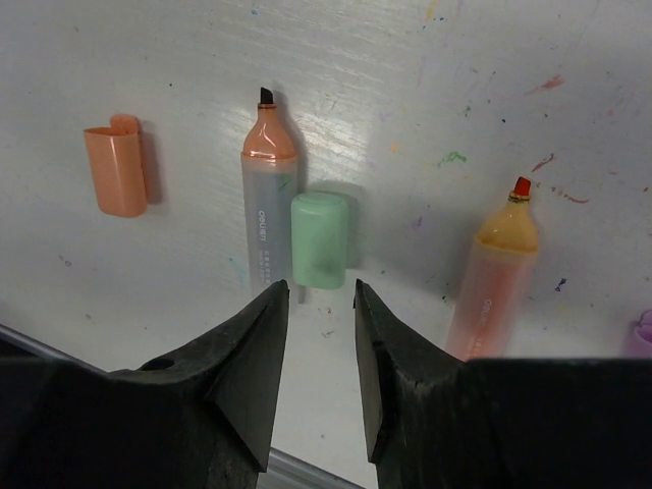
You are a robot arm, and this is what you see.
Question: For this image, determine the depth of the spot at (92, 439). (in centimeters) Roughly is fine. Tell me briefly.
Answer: It's about 4 centimetres away.

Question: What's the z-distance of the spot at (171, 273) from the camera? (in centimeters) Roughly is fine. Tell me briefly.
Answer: I'd estimate 22 centimetres.

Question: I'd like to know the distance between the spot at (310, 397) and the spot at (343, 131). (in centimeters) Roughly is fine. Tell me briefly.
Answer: They're about 15 centimetres apart.

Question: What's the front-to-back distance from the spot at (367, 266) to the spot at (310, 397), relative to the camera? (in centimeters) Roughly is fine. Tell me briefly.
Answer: That's about 5 centimetres.

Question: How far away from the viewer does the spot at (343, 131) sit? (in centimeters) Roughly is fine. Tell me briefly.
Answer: Estimated at 16 centimetres.

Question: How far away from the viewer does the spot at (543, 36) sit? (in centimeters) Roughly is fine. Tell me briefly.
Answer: Approximately 13 centimetres.

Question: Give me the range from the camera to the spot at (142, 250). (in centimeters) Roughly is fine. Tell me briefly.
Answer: It's 22 centimetres away.

